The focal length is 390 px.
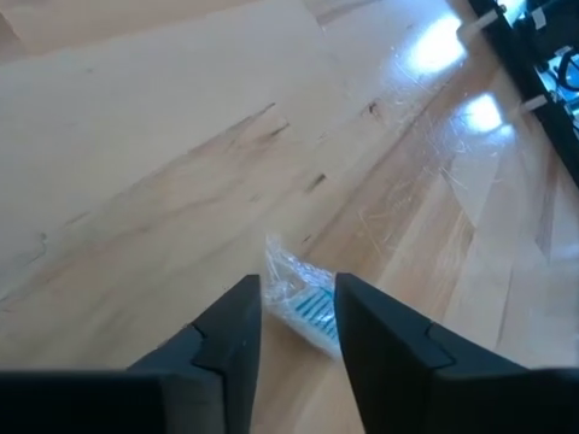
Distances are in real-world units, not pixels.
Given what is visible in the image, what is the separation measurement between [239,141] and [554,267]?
0.309 m

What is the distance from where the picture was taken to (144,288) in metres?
0.103

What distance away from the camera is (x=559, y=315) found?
303 millimetres

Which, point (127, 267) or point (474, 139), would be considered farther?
point (474, 139)

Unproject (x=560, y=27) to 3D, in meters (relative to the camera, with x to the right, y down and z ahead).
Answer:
(0.280, -0.197, 0.420)

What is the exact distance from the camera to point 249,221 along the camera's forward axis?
0.134 meters

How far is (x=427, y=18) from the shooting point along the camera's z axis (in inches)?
12.63

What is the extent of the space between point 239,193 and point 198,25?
0.224 feet

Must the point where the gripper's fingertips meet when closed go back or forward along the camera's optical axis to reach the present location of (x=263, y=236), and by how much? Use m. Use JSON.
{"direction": "forward", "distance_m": 0.026}

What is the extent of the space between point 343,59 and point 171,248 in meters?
0.149

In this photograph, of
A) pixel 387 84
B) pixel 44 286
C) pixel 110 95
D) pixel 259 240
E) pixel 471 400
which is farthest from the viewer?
pixel 387 84

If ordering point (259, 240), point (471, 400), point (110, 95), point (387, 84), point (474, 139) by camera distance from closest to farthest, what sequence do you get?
point (471, 400), point (110, 95), point (259, 240), point (387, 84), point (474, 139)

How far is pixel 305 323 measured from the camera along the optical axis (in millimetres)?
127

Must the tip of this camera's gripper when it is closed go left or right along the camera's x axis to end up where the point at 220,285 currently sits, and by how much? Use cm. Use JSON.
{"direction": "left", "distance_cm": 2.5}

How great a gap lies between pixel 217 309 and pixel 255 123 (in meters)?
0.090

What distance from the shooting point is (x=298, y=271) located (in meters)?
0.140

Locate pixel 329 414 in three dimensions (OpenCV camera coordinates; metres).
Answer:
(0.013, 0.066, 0.131)

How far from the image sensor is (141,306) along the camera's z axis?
10.1 cm

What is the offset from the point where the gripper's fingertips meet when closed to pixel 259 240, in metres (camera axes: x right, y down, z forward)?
(-0.014, -0.012, 0.025)

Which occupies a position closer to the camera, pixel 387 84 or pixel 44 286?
pixel 44 286

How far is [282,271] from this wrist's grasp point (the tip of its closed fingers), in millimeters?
27

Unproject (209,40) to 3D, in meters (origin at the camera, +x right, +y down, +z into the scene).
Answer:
(-0.031, -0.068, 0.148)

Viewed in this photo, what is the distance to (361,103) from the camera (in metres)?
0.208

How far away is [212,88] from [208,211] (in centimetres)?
4.9

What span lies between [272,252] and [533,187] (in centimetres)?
32.2

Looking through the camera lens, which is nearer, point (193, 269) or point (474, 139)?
point (193, 269)

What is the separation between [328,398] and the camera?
133mm
